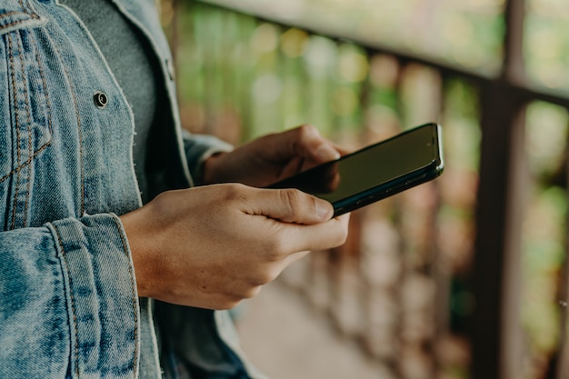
* **measured distance the point at x=208, y=244 to the smartphone at x=374, y=171 (m):** 0.133
* **the smartphone at x=374, y=171 depth from viewpoint (m):** 0.658
* **the point at x=113, y=310 distance from lens (m):** 0.558
* **the point at x=164, y=208 distance from viewpoint (m):** 0.589
* **range the point at x=113, y=310 to the point at x=164, y=208 (m):** 0.068
* **the point at x=320, y=154 depth (m):** 0.723
* **the point at x=208, y=244 z distance from camera (m):** 0.584
